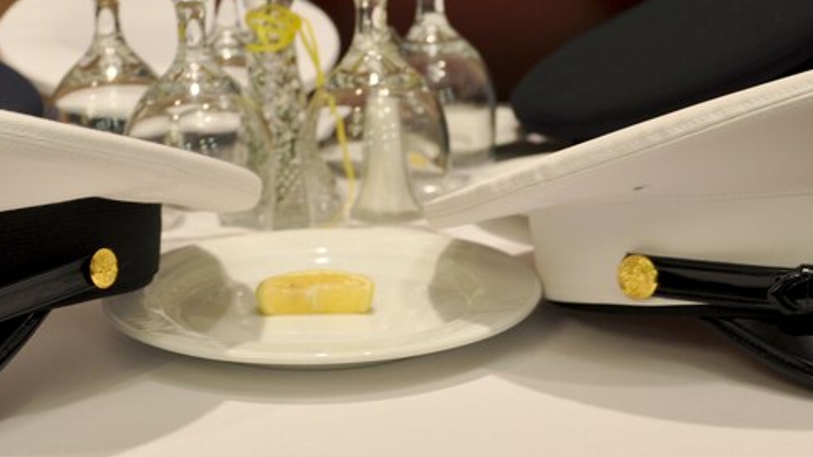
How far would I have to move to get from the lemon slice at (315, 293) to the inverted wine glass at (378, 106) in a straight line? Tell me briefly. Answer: Looks like 18.3cm.
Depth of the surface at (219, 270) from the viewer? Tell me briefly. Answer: Its depth is about 90.2cm.
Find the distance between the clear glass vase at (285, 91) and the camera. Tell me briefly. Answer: Estimated at 101.5cm.
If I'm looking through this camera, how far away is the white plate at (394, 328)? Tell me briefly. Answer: Maybe 82.5cm.
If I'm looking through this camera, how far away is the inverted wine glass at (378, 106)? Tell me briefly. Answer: Roughly 100.4cm from the viewpoint.
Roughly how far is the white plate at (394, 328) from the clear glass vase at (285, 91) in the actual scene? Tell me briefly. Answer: Close to 22.5cm.
